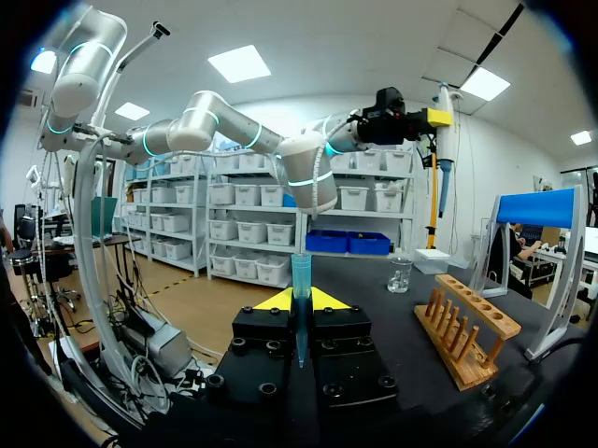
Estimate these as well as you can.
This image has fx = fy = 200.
Do you think the surface at <384, 296> or the surface at <206, 273> is closer to the camera? Use a full sentence.
Answer: The surface at <384, 296> and the surface at <206, 273> differ in depth, and the closer of them is the surface at <384, 296>.
I want the one farther from the camera, the surface at <295, 101> or the surface at <257, 279>. Use a full sentence.
Answer: Measured from the camera, the farther of the surface at <295, 101> and the surface at <257, 279> is the surface at <295, 101>.
Relative to the surface at <417, 306>, how far back does the surface at <306, 63> sit? Use a full sentence.
Answer: Depth-wise, the surface at <306, 63> exceeds the surface at <417, 306> by 1.46 m.
Depth of the surface at <161, 225> from the viewer? Use a full sentence.
Answer: The camera is separated from the surface at <161, 225> by 2.42 m.
Checking: how far is the surface at <306, 63> from the surface at <257, 279>? Use a full sentence.
Answer: The actual distance between the surface at <306, 63> and the surface at <257, 279> is close to 2.58 m.
How far apart are the surface at <161, 225> and the surface at <295, 101> in real space, point to point? Use a full sentence.
Answer: A string stretched from the surface at <161, 225> to the surface at <295, 101> would measure 2.73 m.
